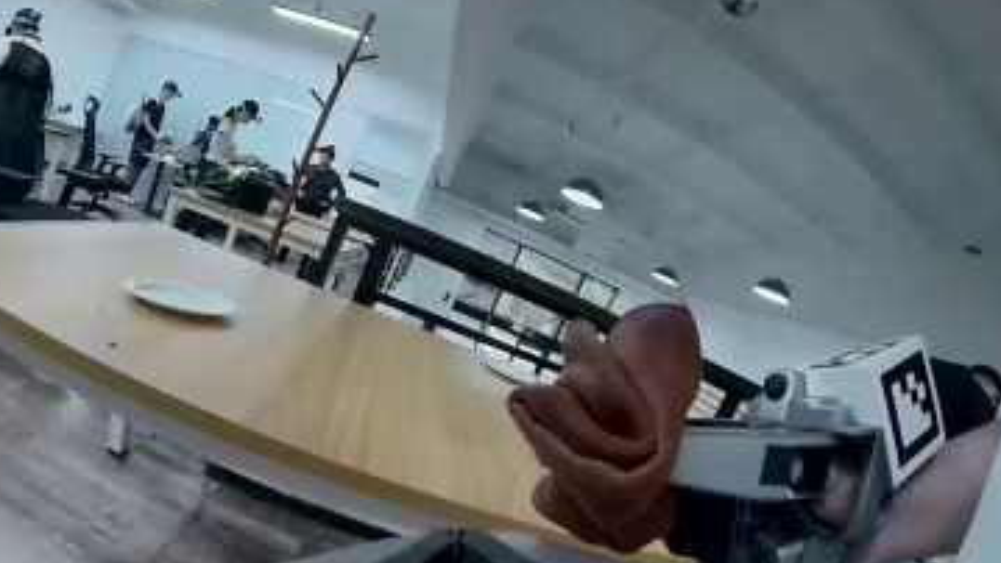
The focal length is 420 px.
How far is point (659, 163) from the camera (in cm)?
515.8
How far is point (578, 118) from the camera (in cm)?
503.0
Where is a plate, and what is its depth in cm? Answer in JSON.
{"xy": [177, 299], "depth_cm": 58.9}
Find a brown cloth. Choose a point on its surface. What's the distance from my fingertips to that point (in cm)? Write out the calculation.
Where the fingertips would meet: pixel (475, 513), depth ≈ 11.0 cm
Brown cloth: pixel (603, 433), depth ≈ 15.7 cm
Ahead = object depth - fingertip depth = 15.7 - 11.0 = 4.7 cm
Right of the fingertips ≈ 5.4 cm
Down from the fingertips ≈ -0.9 cm
Distance = sqrt(ahead^2 + right^2 + down^2) = sqrt(4.7^2 + 5.4^2 + (-0.9)^2) = 7.2 cm
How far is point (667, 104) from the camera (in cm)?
405.5
